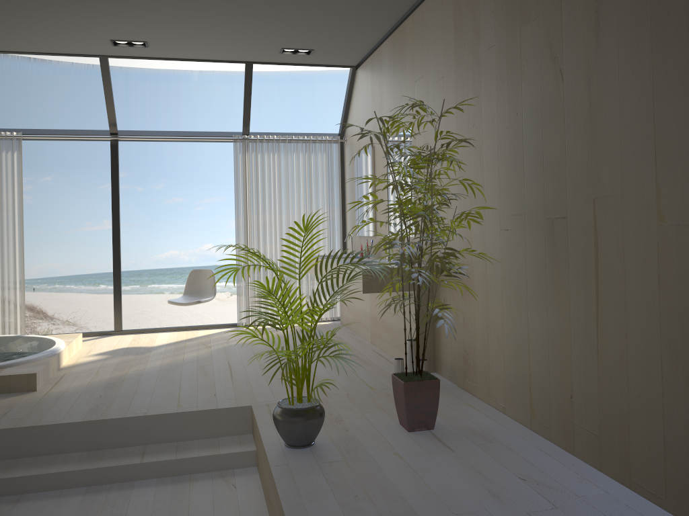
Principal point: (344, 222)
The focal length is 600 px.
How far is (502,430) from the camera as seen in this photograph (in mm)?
3076

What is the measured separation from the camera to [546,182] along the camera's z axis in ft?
9.50

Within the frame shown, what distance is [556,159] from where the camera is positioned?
2.81m

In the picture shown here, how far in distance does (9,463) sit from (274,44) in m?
3.85

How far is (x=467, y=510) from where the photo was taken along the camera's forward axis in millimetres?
2224

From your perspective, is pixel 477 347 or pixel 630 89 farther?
pixel 477 347

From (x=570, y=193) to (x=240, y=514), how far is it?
2131 mm

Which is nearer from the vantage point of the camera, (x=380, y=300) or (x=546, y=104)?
(x=546, y=104)

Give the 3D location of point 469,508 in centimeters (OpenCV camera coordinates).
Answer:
(47, 108, 224)

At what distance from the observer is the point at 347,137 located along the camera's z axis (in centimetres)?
668

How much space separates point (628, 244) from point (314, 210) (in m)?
4.58

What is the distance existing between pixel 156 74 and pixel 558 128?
1521 centimetres

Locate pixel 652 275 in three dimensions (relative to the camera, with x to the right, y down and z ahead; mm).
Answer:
(1152, 198, 2228)

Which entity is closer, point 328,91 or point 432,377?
point 432,377

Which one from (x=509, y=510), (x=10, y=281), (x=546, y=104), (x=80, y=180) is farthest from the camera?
(x=80, y=180)

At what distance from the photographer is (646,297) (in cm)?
226

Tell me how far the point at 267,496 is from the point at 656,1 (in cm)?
267

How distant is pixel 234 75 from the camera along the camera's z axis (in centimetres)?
1666

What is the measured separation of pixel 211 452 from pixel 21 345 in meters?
2.99

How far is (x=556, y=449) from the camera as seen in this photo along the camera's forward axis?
280 centimetres

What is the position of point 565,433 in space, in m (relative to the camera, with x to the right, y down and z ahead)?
(1.03, 0.99, 2.78)

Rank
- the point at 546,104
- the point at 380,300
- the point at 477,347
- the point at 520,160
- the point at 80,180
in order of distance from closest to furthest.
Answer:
the point at 546,104 → the point at 520,160 → the point at 477,347 → the point at 380,300 → the point at 80,180

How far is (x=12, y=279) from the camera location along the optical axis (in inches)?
234
